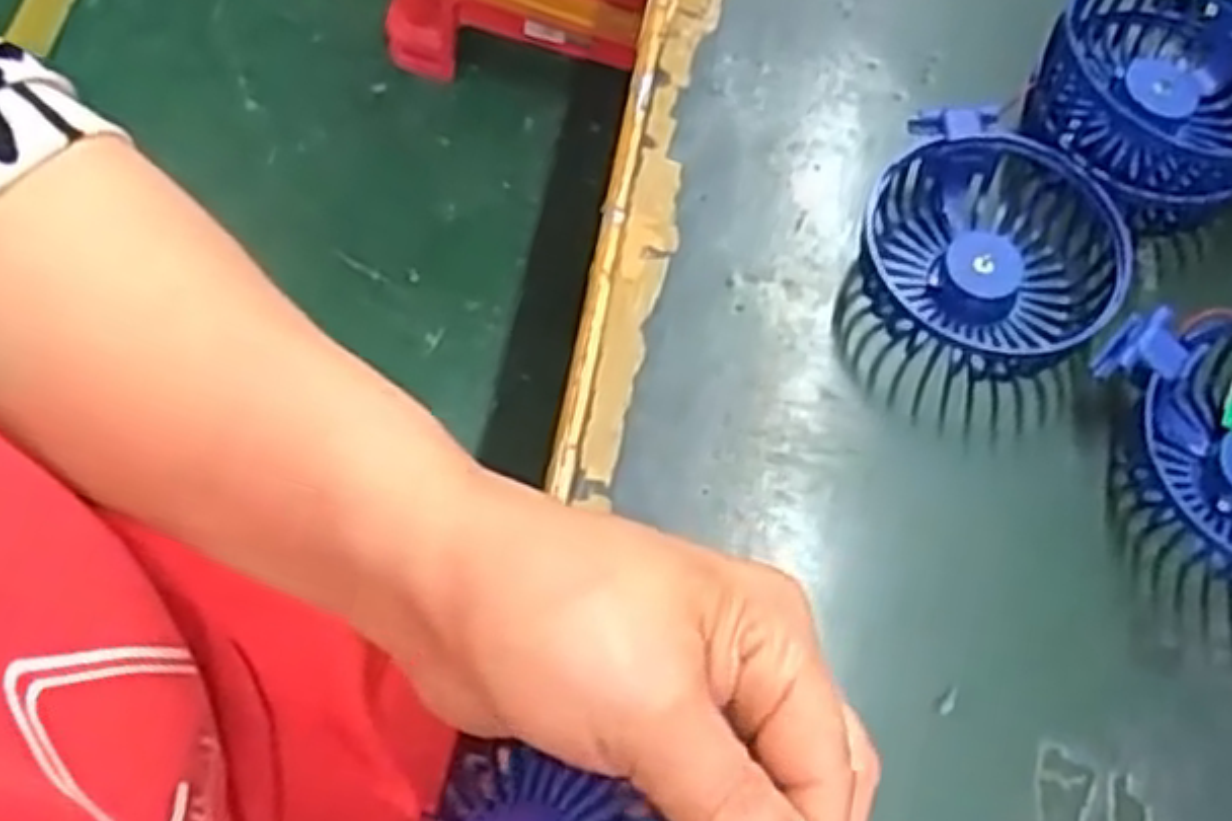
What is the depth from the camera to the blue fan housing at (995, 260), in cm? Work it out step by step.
Edge pixels: (874, 190), (1120, 310)
Actual size across the view: about 9.6 cm
Size in the image = sqrt((1120 - 874)^2 + (310 - 190)^2) = 274 px
Focal length: about 1300 px
Depth = focal length * actual size / size in the image = 1300 * 9.6 / 274 = 45.5 cm
